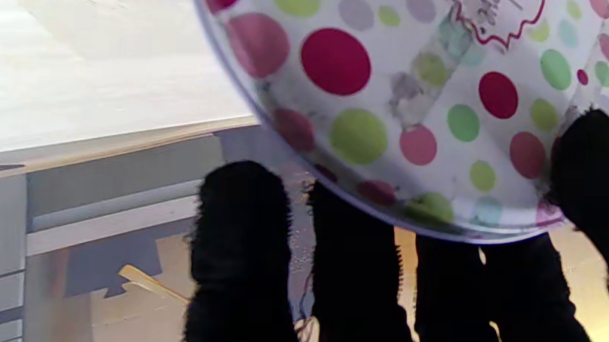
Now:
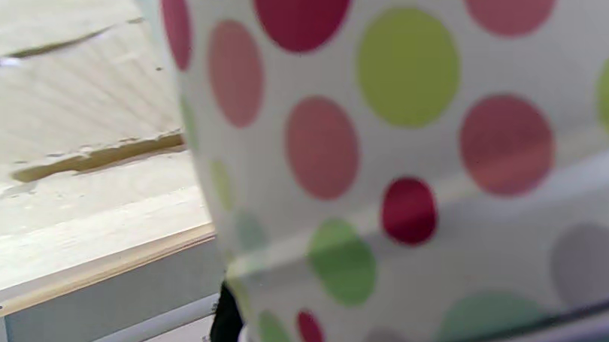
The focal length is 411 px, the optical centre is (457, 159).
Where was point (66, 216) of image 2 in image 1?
[126, 48]
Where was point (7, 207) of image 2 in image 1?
[101, 18]
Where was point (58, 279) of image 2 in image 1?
[77, 146]
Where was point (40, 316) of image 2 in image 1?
[58, 177]
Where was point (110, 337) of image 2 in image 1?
[115, 199]
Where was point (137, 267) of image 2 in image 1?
[144, 148]
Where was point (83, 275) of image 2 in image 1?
[99, 147]
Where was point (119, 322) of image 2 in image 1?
[124, 189]
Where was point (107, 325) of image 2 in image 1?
[113, 190]
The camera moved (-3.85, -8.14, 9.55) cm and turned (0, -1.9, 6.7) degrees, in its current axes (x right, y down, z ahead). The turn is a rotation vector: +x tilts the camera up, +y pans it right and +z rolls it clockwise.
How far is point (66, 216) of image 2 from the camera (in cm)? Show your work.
In image 1: (126, 48)
Lens distortion: too large to triangulate
Estimated depth ≈ 20.6 cm
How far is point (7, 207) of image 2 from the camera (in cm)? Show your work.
In image 1: (101, 18)
Lens distortion: too large to triangulate
Estimated depth ≈ 16.3 cm
